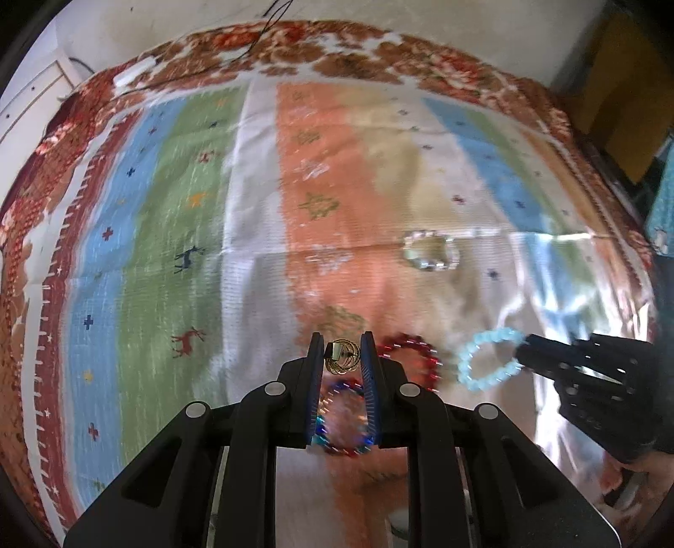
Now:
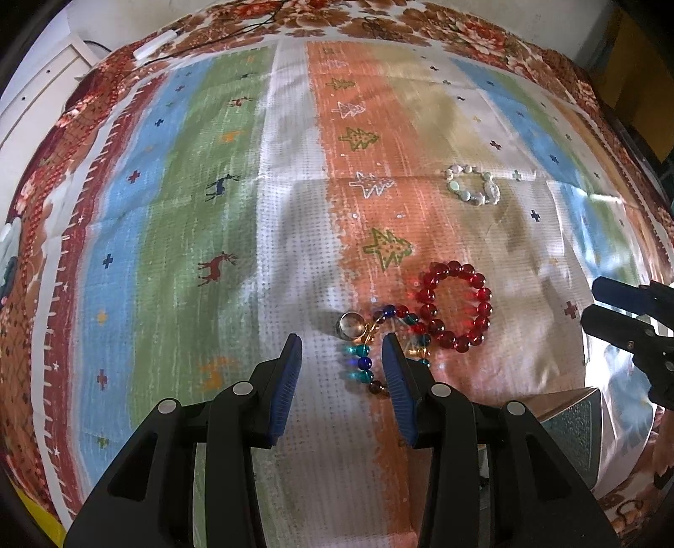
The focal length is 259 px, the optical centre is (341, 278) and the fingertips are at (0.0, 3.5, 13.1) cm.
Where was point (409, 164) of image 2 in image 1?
[367, 232]
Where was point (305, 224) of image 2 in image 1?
[265, 303]
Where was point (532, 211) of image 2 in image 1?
[490, 270]
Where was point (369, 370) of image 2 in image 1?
[324, 435]
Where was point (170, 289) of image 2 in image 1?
[149, 359]
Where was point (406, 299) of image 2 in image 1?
[357, 372]
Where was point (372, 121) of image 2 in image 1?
[333, 182]
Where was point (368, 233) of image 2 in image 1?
[324, 311]
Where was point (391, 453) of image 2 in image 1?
[348, 500]
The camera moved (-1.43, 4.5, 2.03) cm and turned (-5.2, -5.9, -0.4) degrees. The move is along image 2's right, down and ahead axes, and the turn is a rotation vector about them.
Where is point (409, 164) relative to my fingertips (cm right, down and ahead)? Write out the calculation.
In image 1: (367, 232)
Lens distortion: too large to triangulate
Depth by eye ≈ 24.1 cm
Right of the camera ≈ 6.9 cm
Down from the camera ≈ -11.6 cm
Offset = (right, down, depth) - fingertips = (6.9, -11.6, 24.1) - (0.0, 3.5, 13.1) = (6.9, -15.1, 11.0) cm
Between the fingers? no
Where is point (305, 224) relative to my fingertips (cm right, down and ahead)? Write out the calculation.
In image 1: (265, 303)
Lens distortion: small
Without the rotation = (265, 303) rotated by (5.2, 5.9, 0.4) degrees = (293, 279)
Disparity in y = 279 - 224 = 55 px
Pixels from centre = 279 - 278 = 1 px
Depth = (focal length · move down - pixels from centre · move ahead) / disparity = (259 · 4.5 - 1 · 2.03) / 55 = (1165.5 - 2.03) / 55 = 1163.47 / 55 = 21.2 cm
Right of the camera = (x - centre x) · depth / focal length = (305 - 341) · 21.2 / 259 = -2.9 cm
Down from the camera = (y - centre y) · depth / focal length = (224 - 278) · 21.2 / 259 = -4.4 cm
Offset = (right, down, depth) - fingertips = (-2.9, -4.4, 21.2) - (0.0, 3.5, 13.1) = (-2.9, -7.9, 8.1) cm
Between the fingers? no
